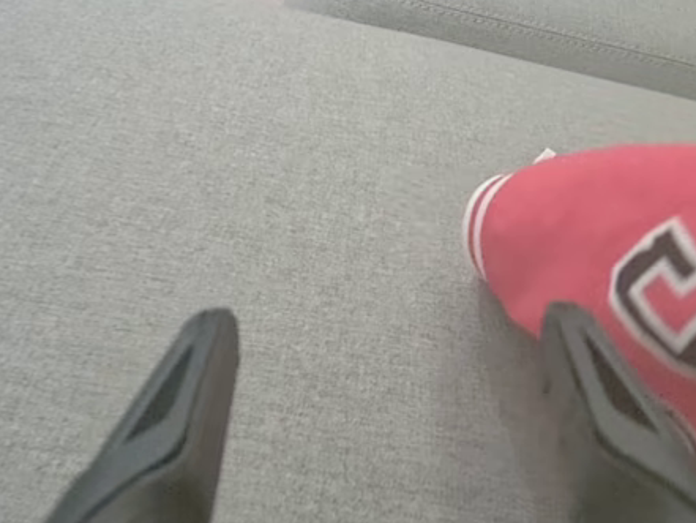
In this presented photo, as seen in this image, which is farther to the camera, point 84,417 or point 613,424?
point 84,417

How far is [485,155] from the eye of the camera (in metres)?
0.334

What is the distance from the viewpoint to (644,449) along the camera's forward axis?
77 millimetres

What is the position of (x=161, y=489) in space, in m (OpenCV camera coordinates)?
(-0.018, 0.023, 0.078)

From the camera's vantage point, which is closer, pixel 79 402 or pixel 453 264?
pixel 79 402

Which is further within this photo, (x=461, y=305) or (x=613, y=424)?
(x=461, y=305)

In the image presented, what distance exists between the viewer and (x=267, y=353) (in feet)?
0.753

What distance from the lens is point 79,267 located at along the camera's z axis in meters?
0.243

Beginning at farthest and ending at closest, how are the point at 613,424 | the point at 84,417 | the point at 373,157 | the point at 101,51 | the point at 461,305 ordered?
the point at 101,51
the point at 373,157
the point at 461,305
the point at 84,417
the point at 613,424

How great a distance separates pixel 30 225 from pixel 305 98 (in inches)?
5.52

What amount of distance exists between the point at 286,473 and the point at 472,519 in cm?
5.1

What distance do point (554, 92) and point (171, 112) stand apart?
0.685ft

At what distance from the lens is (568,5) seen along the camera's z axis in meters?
0.625

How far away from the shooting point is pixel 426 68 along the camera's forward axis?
0.403m

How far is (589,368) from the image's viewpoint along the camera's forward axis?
0.297 ft

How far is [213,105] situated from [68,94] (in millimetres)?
58

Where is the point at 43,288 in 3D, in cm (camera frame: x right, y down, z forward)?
(-9.1, 0.8, 23.5)

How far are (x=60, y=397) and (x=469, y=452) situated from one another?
0.113m

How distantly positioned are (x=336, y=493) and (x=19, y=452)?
81 millimetres

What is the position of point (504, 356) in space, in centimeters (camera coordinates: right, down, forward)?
(5.0, 3.0, 24.4)

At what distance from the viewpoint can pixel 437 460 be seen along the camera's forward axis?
0.213 metres

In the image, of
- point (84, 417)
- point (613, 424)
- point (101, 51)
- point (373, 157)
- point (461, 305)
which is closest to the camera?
point (613, 424)

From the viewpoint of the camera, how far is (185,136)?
30.6 centimetres
